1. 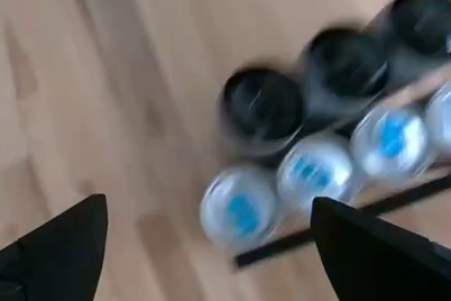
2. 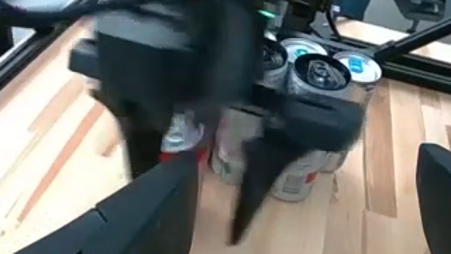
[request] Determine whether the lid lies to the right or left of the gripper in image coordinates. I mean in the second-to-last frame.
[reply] right
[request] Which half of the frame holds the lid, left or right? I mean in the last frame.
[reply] right
